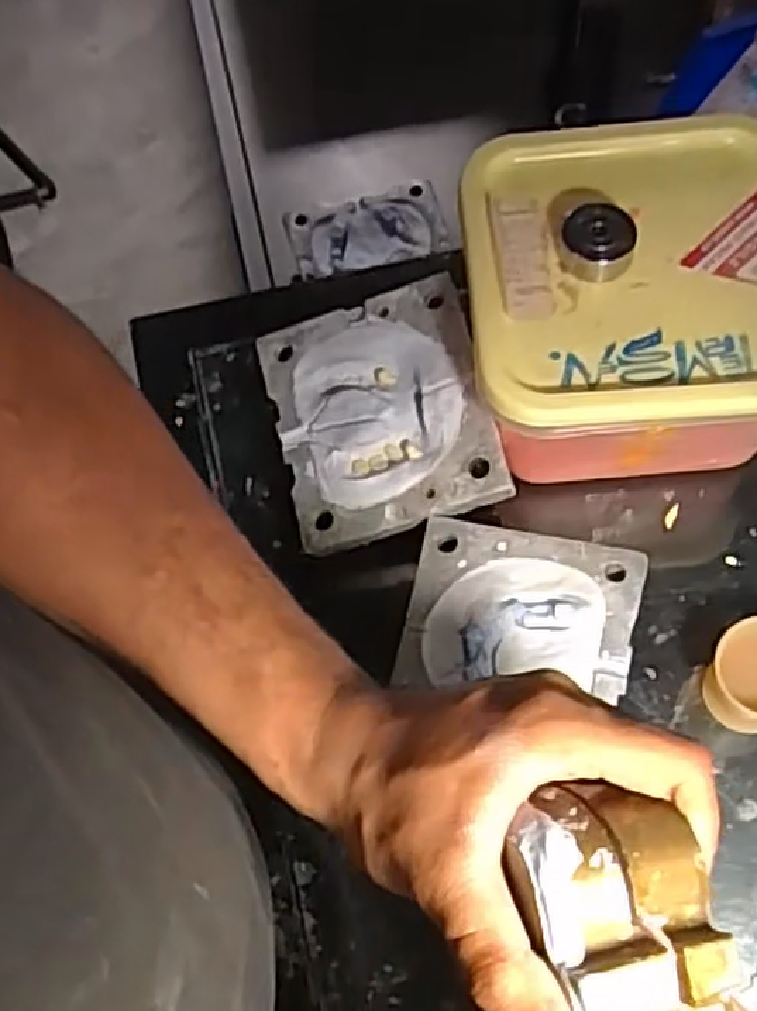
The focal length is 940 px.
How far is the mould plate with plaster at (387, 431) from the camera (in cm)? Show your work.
Endpoints: (345, 309), (408, 532)
Actual span ~ 12.2 cm
Span in pixels = sqrt((408 - 345)**2 + (532 - 309)**2) = 232 px
Depth = focal length * actual span / span in pixels = 940 * 12.2 / 232 = 49.4 cm
